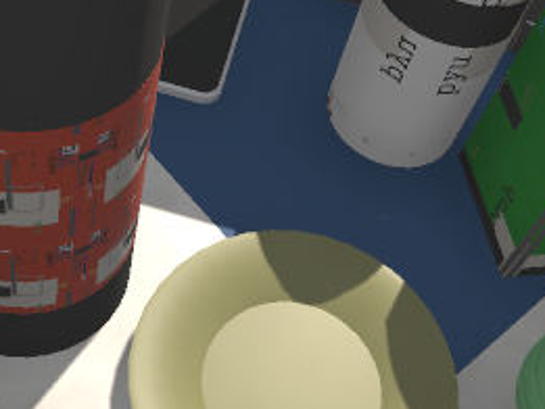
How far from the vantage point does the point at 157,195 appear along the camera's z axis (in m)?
0.46

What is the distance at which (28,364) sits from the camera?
40.2cm

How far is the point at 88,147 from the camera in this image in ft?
0.97

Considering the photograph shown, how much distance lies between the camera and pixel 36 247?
0.33 metres

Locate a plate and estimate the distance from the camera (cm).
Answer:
(293, 389), 41.3 cm

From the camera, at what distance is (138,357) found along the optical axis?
0.40 metres

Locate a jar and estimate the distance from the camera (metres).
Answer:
(443, 5), 0.397 metres

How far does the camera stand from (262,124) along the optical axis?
495 mm

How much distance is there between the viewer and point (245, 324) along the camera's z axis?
0.43 metres

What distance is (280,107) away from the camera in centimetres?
50.4
